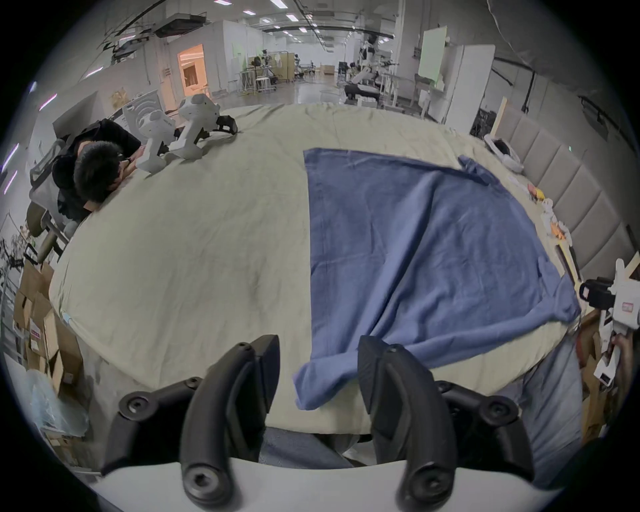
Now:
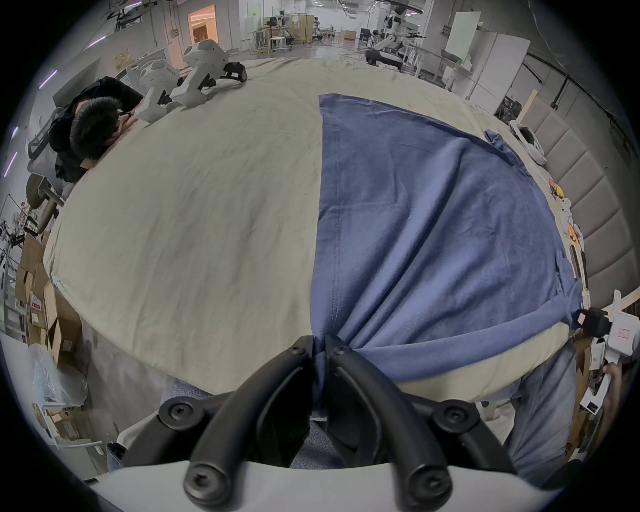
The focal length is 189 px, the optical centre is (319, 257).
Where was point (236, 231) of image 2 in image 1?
[245, 286]
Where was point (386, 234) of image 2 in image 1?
[364, 280]
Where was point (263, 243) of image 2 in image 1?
[268, 296]
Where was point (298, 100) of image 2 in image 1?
[285, 156]
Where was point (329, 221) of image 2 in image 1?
[319, 275]
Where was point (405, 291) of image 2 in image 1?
[382, 324]
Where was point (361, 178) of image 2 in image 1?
[342, 234]
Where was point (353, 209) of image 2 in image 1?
[337, 262]
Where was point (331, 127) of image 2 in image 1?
[315, 186]
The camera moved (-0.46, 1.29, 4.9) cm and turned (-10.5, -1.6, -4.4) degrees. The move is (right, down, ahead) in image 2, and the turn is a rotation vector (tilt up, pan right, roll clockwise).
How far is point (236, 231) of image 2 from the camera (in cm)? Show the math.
Match in image 1: (245, 286)
Lens distortion: small
Without the rotation = (245, 286) rotated by (10.5, 1.6, 4.4) degrees = (251, 246)
Shift in x = 251 - 236 = 15 px
Pixels from centre = 251 - 319 = -68 px
Depth = (focal length * move right - pixels from centre * move ahead) / shift = (189 * (-0.46) - (-68) * 4.9) / 15 = (-86.94 - (-333.2)) / 15 = 246.26 / 15 = 16.4 cm
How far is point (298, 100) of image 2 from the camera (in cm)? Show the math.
Match in image 1: (285, 156)
Lens distortion: too large to triangulate
Estimated depth: about 30.3 cm
